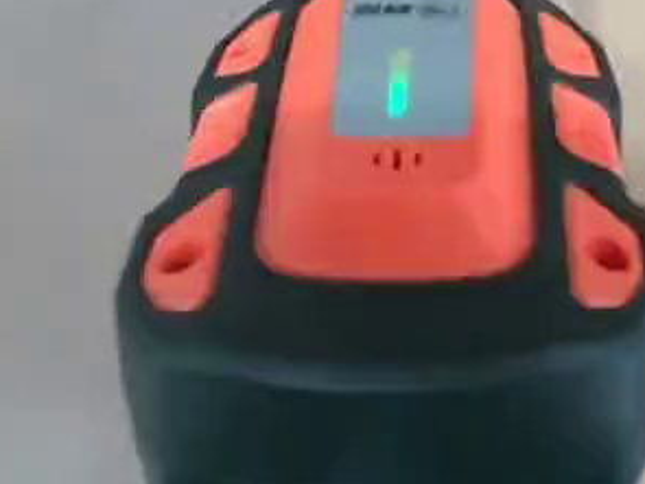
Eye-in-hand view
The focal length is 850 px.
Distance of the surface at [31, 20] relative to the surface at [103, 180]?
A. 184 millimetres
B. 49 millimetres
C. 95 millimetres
C.
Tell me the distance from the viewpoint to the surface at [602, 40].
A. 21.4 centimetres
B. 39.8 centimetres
A.
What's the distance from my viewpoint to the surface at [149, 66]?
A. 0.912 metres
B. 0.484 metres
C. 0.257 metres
B.
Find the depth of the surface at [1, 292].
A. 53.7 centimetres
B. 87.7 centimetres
A.
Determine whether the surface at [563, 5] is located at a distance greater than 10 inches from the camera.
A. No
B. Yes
A.
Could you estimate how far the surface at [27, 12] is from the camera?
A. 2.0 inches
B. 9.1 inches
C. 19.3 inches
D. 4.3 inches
C.
